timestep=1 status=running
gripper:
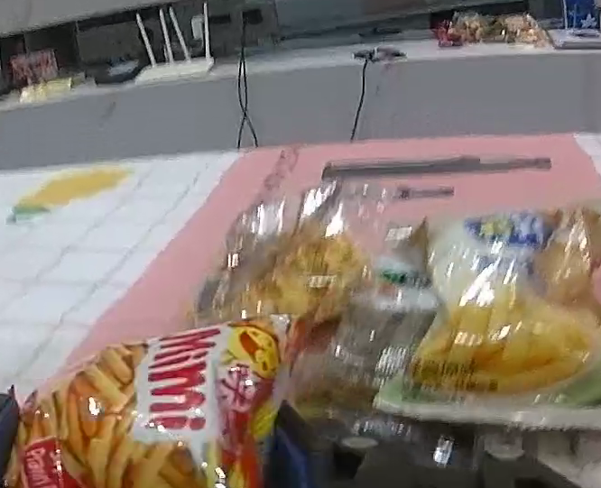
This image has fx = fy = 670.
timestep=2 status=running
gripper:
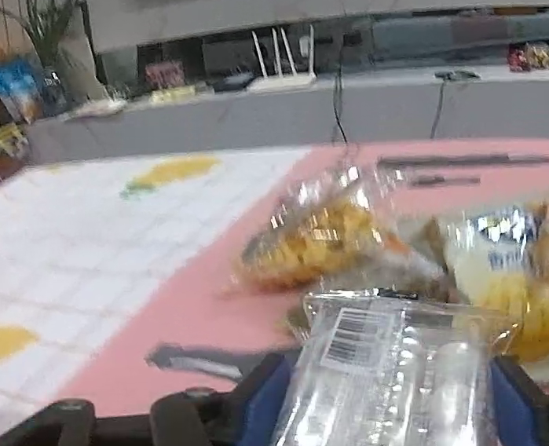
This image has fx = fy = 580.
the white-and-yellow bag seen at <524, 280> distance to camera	0.230 m.
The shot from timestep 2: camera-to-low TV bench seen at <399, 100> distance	1.552 m.
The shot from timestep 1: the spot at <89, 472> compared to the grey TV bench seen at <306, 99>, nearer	The spot at <89, 472>.
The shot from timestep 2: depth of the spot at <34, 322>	0.361 m.
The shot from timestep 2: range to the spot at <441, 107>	1.521 m.
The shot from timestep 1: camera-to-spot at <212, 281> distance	0.316 m.
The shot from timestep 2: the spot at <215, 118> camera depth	1.748 m.
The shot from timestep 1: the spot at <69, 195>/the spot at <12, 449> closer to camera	The spot at <12, 449>.
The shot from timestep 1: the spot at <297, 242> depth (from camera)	0.320 m.
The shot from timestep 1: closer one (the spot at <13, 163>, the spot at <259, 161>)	The spot at <259, 161>.
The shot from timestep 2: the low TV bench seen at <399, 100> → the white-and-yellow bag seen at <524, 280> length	1.389 m.
